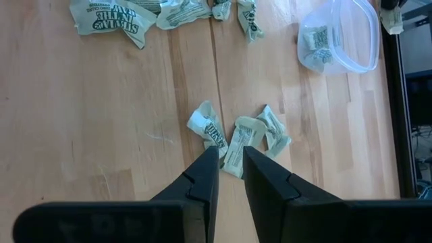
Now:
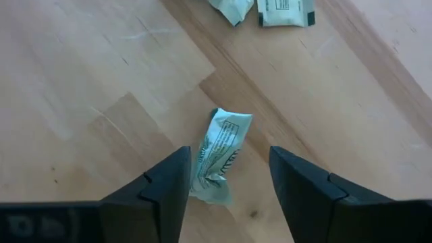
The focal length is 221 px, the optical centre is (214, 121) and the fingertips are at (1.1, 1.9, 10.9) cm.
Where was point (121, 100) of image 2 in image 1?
[123, 172]
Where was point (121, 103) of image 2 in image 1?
[121, 174]
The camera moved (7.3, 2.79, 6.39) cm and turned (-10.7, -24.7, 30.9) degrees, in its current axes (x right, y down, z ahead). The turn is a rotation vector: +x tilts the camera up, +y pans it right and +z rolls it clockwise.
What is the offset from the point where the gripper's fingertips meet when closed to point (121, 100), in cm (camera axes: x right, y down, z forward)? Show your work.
In image 1: (123, 172)
Lens distortion: small
With the camera's turn undone = (123, 172) rotated by (10.7, 24.7, -30.9) degrees = (245, 141)
Shift in x = 245 − 121 = 124 px
Pixels from centre = 245 − 214 = 31 px
Depth = (focal length × move right − pixels from centre × move ahead) ÷ shift = (221 × 7.3 − 31 × 6.39) ÷ 124 = (1613.3 − 198.09) ÷ 124 = 1415.21 ÷ 124 = 11.4 cm
Right of the camera = (x − centre x) × depth ÷ focal length = (121 − 214) × 11.4 ÷ 221 = -4.8 cm
Down from the camera = (y − centre y) × depth ÷ focal length = (100 − 121) × 11.4 ÷ 221 = -1.1 cm
From the fingertips = (right, down, depth) − fingertips = (-4.8, -1.1, 11.4) − (1.1, 1.9, 10.9) = (-5.9, -3.0, 0.5) cm
Would closing now pinch that exact spot? no
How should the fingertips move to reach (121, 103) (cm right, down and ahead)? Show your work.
In image 1: (121, 174)
Lens distortion: small
With the camera's turn undone = (121, 174) rotated by (10.7, 24.7, -30.9) degrees = (244, 144)
Shift in x = 244 − 121 = 123 px
Pixels from centre = 244 − 214 = 30 px
Depth = (focal length × move right − pixels from centre × move ahead) ÷ shift = (221 × 7.3 − 30 × 6.39) ÷ 123 = (1613.3 − 191.7) ÷ 123 = 1421.6 ÷ 123 = 11.6 cm
Right of the camera = (x − centre x) × depth ÷ focal length = (121 − 214) × 11.6 ÷ 221 = -4.9 cm
Down from the camera = (y − centre y) × depth ÷ focal length = (103 − 121) × 11.6 ÷ 221 = -0.9 cm
From the fingertips = (right, down, depth) − fingertips = (-4.9, -0.9, 11.6) − (1.1, 1.9, 10.9) = (-6.0, -2.8, 0.7) cm
Would closing now pinch that exact spot? no
